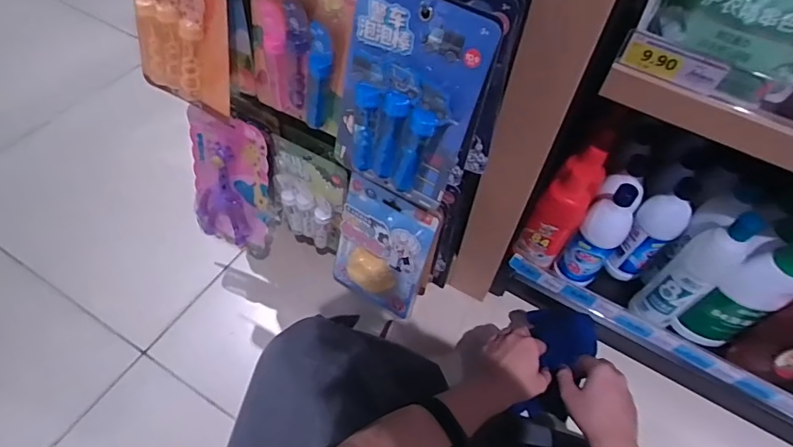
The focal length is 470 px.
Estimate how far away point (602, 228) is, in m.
0.676
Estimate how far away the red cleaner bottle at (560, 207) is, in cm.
71.8
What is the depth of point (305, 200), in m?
0.710
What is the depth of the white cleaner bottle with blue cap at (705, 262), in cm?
66.5
